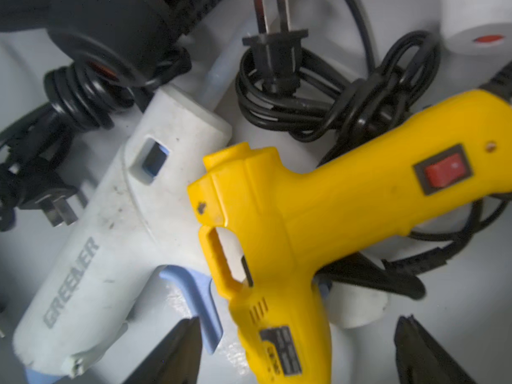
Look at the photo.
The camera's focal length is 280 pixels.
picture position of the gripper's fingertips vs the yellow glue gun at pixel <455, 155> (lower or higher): Lower.
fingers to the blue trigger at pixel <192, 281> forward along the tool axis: 4.1 cm.
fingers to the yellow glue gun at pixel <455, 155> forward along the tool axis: 1.6 cm.
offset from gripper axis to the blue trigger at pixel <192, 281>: Left by 5.3 cm, then down by 2.2 cm.
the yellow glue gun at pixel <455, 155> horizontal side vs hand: Right.
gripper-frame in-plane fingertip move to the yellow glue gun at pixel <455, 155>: Right by 4.7 cm, then up by 5.4 cm.
